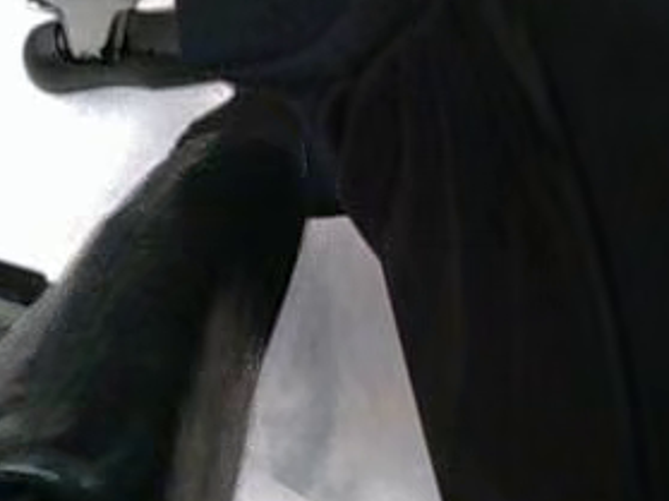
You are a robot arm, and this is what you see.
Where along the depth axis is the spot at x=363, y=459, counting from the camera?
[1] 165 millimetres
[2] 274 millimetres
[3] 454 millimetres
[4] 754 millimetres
[4] 754 millimetres
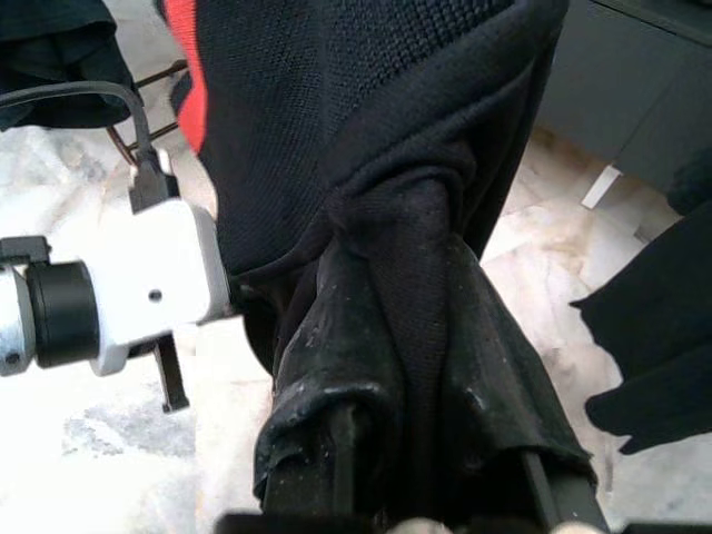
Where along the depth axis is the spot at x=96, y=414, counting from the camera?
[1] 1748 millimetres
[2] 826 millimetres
[2] 826 millimetres
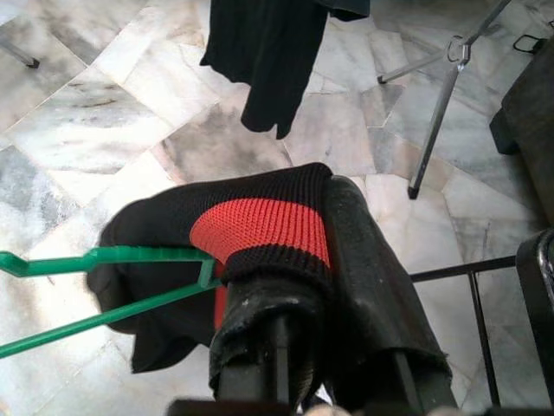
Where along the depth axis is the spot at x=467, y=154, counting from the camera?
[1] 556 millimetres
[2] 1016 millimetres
[2] 1016 millimetres
